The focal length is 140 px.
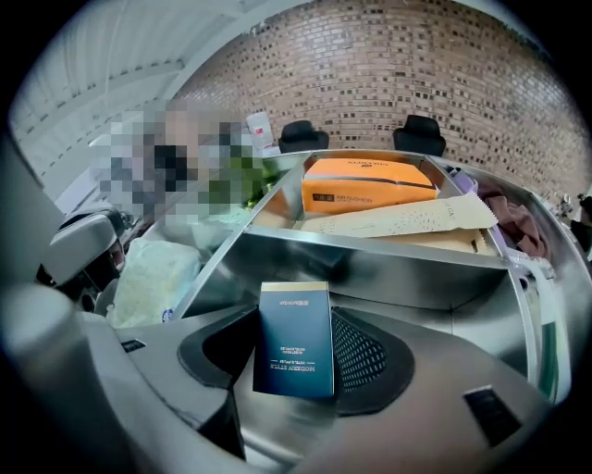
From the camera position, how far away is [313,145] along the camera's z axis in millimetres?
1284

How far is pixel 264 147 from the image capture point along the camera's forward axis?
198.1 cm

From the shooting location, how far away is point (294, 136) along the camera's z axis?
4.285ft

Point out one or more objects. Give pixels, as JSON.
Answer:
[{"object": "beige envelope", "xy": [398, 219]}, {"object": "small dark blue box", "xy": [294, 340]}, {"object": "steel cart", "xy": [370, 264]}]

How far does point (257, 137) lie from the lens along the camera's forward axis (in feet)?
6.081

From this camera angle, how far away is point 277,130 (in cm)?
196.5

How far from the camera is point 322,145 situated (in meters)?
1.248

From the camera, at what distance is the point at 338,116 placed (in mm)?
1432

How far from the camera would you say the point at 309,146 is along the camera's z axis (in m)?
1.310
